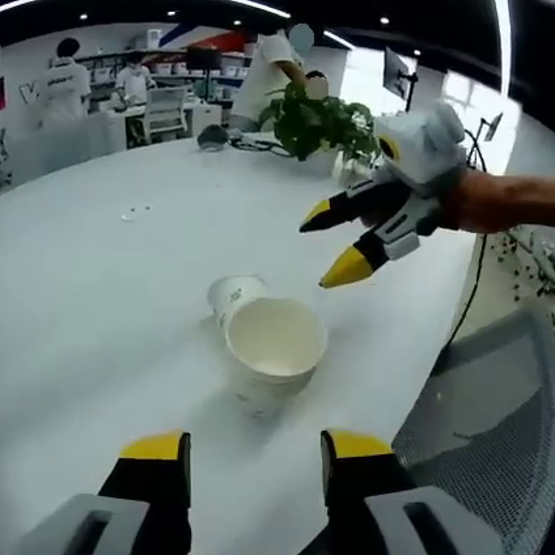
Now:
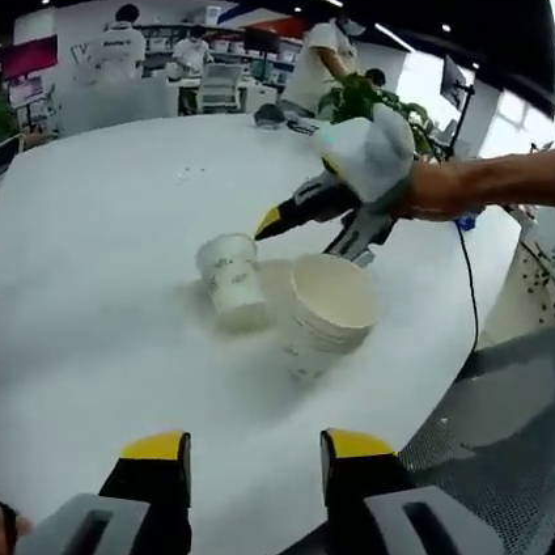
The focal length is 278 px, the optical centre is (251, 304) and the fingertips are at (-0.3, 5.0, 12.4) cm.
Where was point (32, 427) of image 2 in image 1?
[33, 484]
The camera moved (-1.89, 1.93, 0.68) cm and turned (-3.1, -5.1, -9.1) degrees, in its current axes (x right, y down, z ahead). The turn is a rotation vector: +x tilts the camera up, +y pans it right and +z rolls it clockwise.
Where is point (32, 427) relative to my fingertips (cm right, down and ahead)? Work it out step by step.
In image 1: (33, 484)
Lens distortion: too large to triangulate
Depth by eye ≈ 18.4 cm
Right of the camera ≈ -21.2 cm
Down from the camera ≈ 11.9 cm
Offset = (right, down, depth) - fingertips = (-21.2, 11.9, 18.4) - (-0.3, 5.0, 12.4) = (-20.9, 6.9, 6.0) cm
Would the fingertips close on that exact spot? no
